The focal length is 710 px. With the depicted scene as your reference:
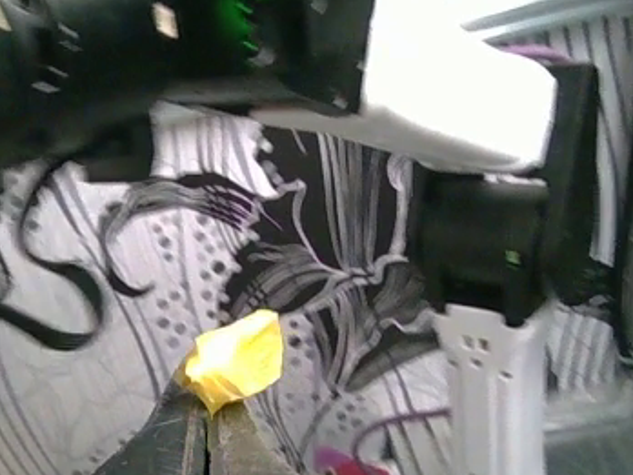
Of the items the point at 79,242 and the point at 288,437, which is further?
the point at 288,437

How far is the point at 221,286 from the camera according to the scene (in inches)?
30.96

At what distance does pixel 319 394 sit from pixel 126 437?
9.81 inches

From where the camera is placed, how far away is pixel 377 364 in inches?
33.39

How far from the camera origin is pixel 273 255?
30.68 inches

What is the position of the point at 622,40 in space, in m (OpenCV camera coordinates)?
(0.285, -0.182, 0.733)

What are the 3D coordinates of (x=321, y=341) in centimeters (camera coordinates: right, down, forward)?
(0.4, 12.2, 82.8)

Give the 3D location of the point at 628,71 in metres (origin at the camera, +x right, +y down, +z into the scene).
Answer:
(0.296, -0.156, 0.747)

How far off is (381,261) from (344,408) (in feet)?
0.65

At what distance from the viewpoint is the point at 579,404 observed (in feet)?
2.78

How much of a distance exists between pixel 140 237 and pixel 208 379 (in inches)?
25.81

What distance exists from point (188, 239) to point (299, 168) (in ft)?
0.46

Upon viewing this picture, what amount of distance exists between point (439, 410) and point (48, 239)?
1.674 ft

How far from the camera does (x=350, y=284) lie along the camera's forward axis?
80.4 cm

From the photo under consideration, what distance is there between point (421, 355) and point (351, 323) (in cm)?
9.6

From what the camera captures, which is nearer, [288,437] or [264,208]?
[264,208]

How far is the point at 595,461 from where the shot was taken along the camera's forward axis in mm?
769

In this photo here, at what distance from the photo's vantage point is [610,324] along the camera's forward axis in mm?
875

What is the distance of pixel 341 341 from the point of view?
0.83 m

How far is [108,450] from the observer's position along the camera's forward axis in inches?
33.63

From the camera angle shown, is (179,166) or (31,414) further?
(31,414)
